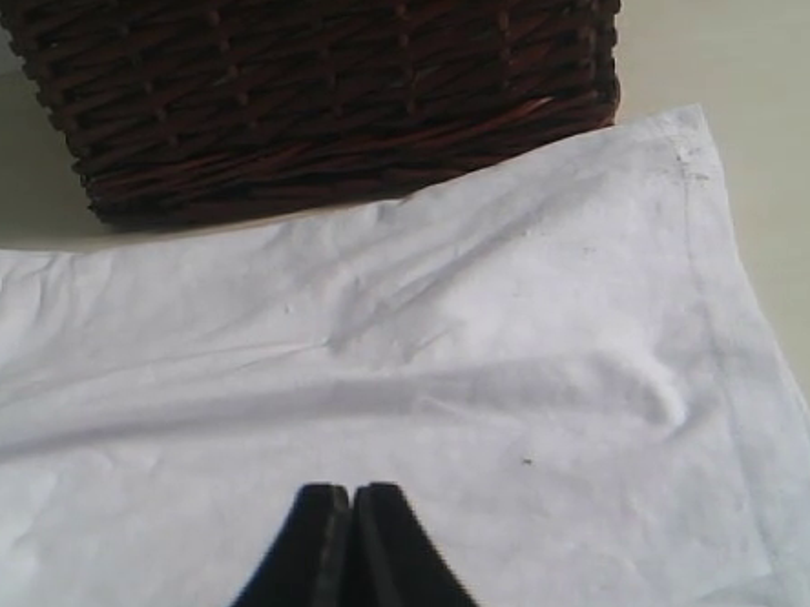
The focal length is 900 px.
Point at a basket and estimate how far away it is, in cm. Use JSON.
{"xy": [314, 46], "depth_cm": 40.9}
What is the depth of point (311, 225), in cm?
45.0
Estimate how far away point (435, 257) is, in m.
0.41
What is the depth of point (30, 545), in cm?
32.4
